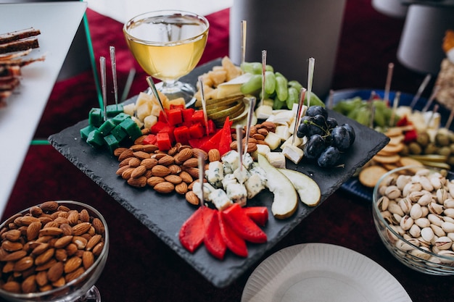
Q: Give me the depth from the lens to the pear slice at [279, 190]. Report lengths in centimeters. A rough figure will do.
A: ~67 centimeters
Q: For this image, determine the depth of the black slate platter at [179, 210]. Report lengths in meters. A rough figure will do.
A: ~0.66 meters
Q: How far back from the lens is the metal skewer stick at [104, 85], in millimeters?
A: ~738 millimeters
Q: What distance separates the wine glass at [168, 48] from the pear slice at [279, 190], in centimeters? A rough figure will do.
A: ~22 centimeters
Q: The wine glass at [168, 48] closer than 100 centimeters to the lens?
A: yes
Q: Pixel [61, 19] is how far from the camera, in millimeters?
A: ~733 millimeters
